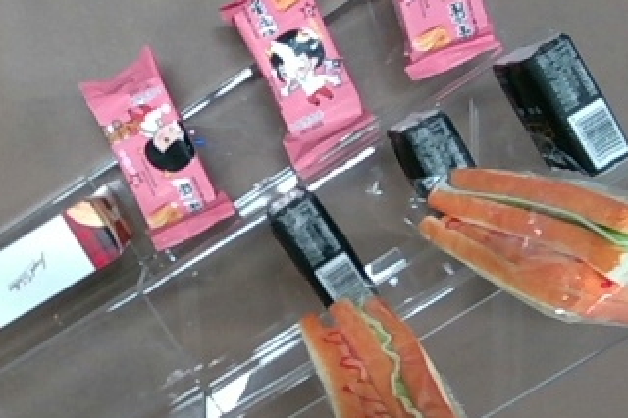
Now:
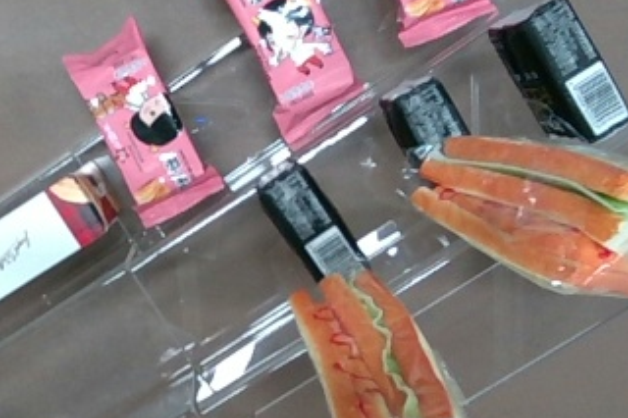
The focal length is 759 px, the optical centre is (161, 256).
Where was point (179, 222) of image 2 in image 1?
[190, 246]
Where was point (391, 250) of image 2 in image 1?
[395, 276]
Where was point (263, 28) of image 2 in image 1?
[275, 60]
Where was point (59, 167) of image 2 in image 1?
[74, 191]
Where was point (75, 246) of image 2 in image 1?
[90, 268]
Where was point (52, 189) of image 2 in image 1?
[68, 212]
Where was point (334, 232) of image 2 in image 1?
[343, 258]
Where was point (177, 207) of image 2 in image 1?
[188, 231]
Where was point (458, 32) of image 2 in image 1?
[463, 67]
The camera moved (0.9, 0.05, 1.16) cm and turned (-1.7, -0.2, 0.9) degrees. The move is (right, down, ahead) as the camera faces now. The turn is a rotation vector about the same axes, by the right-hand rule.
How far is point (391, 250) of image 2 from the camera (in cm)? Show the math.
Same point in image 1: (395, 276)
Lens distortion: small
Without the rotation = (395, 276) rotated by (1.7, 0.2, -0.9) degrees = (398, 250)
Shift in x = 398 - 391 = 7 px, too small to triangulate
Depth: about 53.3 cm
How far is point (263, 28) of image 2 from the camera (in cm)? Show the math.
Same point in image 1: (275, 60)
Lens distortion: small
Without the rotation = (275, 60) rotated by (1.7, 0.2, -0.9) degrees = (275, 34)
Shift in x = 275 - 263 = 12 px
Pixels from centre = 275 - 161 = 114 px
Depth = (focal length * move right - pixels from centre * move ahead) / shift = (759 * 0.9 - 114 * 1.16) / 12 = (683.1 - 132.24) / 12 = 550.86 / 12 = 45.9 cm
